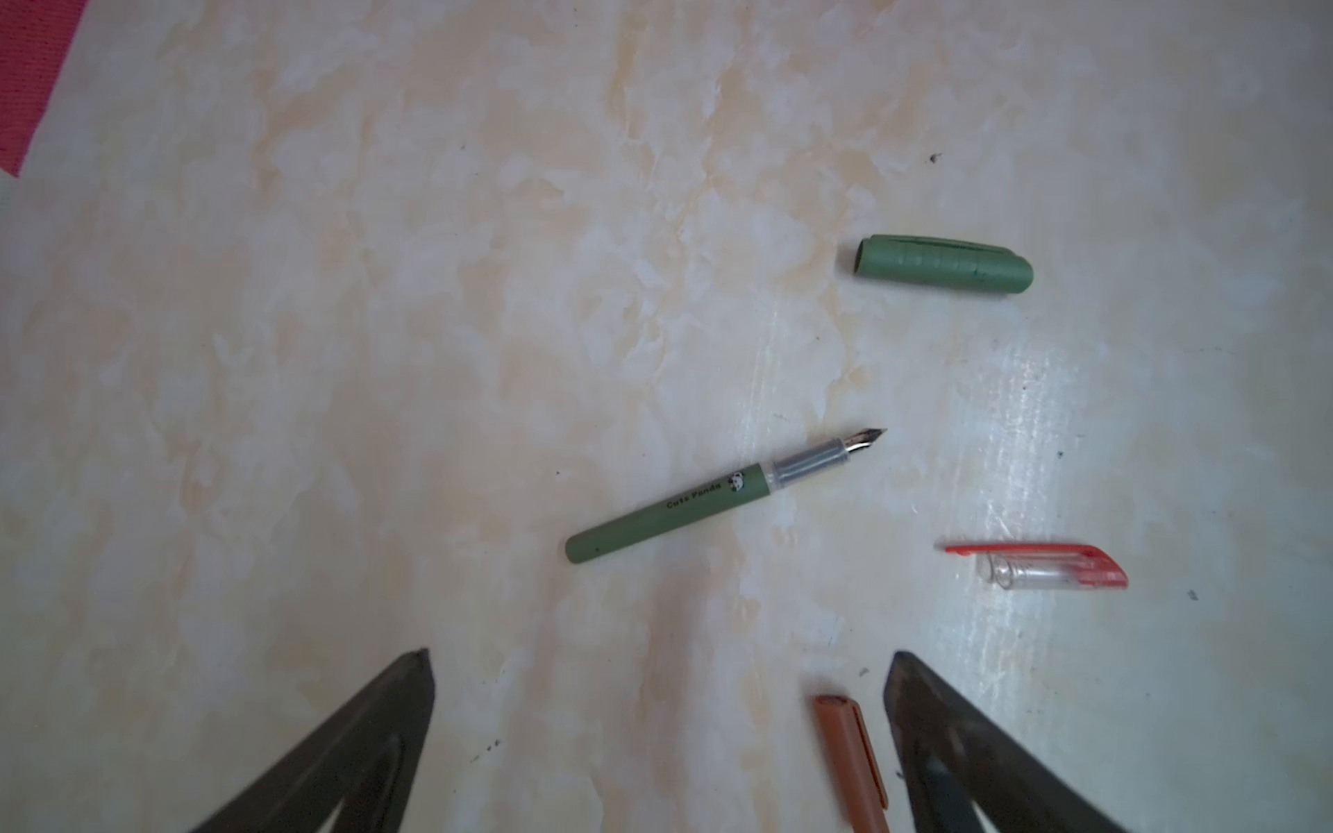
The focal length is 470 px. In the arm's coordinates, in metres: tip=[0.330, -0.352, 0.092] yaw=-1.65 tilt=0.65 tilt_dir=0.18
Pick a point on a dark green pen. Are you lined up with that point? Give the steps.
Dark green pen: at (677, 516)
Going straight down, the gripper lands at: (694, 587)
Offset right in the image ~ -0.005 m
Offset up in the image ~ 0.025 m
Image right, in the arm's axes = (cos(yaw), sin(yaw)) = (cos(-1.65), sin(-1.65)) = (-0.079, -0.997)
Image up, in the arm's axes = (-sin(yaw), cos(yaw)) = (0.997, -0.079)
Move = offset right * image right + offset up * image up = -0.005 * (-0.079, -0.997) + 0.025 * (0.997, -0.079) = (0.025, 0.003) m
New position = tip + move = (0.330, -0.352) + (0.025, 0.003) = (0.355, -0.349) m
Length of the move = sqrt(0.025**2 + 0.003**2) = 0.025 m
Lined up (within 0.02 m)? 0.025 >= 0.02, so no
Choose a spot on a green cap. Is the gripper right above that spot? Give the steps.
Green cap: at (945, 264)
Going straight down, the gripper lands at: (694, 587)
Offset right in the image ~ 0.095 m
Offset up in the image ~ 0.110 m
Image right, in the arm's axes = (cos(yaw), sin(yaw)) = (cos(-1.65), sin(-1.65)) = (-0.079, -0.997)
Image up, in the arm's axes = (-sin(yaw), cos(yaw)) = (0.997, -0.079)
Move = offset right * image right + offset up * image up = 0.095 * (-0.079, -0.997) + 0.110 * (0.997, -0.079) = (0.102, -0.103) m
New position = tip + move = (0.330, -0.352) + (0.102, -0.103) = (0.432, -0.455) m
Length of the move = sqrt(0.102**2 + (-0.103)**2) = 0.145 m
Lined up (within 0.02 m)? 0.145 >= 0.02, so no
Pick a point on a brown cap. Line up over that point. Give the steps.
Brown cap: at (851, 757)
Going straight down, the gripper lands at: (694, 587)
Offset right in the image ~ 0.052 m
Offset up in the image ~ -0.047 m
Image right, in the arm's axes = (cos(yaw), sin(yaw)) = (cos(-1.65), sin(-1.65)) = (-0.079, -0.997)
Image up, in the arm's axes = (-sin(yaw), cos(yaw)) = (0.997, -0.079)
Move = offset right * image right + offset up * image up = 0.052 * (-0.079, -0.997) + (-0.047) * (0.997, -0.079) = (-0.051, -0.048) m
New position = tip + move = (0.330, -0.352) + (-0.051, -0.048) = (0.279, -0.400) m
Length of the move = sqrt((-0.051)**2 + (-0.048)**2) = 0.070 m
Already lined up (within 0.02 m)? 0.070 >= 0.02, so no
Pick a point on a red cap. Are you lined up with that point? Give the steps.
Red cap: at (1045, 570)
Going straight down, the gripper lands at: (694, 587)
Offset right in the image ~ 0.119 m
Offset up in the image ~ 0.008 m
Image right, in the arm's axes = (cos(yaw), sin(yaw)) = (cos(-1.65), sin(-1.65)) = (-0.079, -0.997)
Image up, in the arm's axes = (-sin(yaw), cos(yaw)) = (0.997, -0.079)
Move = offset right * image right + offset up * image up = 0.119 * (-0.079, -0.997) + 0.008 * (0.997, -0.079) = (-0.001, -0.119) m
New position = tip + move = (0.330, -0.352) + (-0.001, -0.119) = (0.329, -0.471) m
Length of the move = sqrt((-0.001)**2 + (-0.119)**2) = 0.119 m
Lined up (within 0.02 m)? 0.119 >= 0.02, so no
